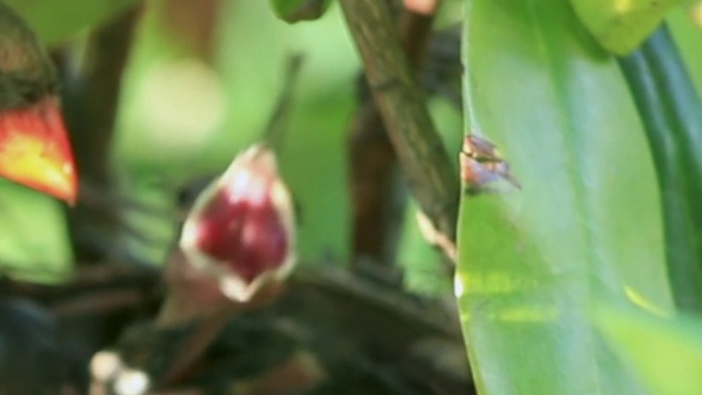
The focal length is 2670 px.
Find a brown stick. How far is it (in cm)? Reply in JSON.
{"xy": [97, 135], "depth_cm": 45.2}
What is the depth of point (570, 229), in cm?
29.9
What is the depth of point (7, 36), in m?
0.388
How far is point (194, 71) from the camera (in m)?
0.559
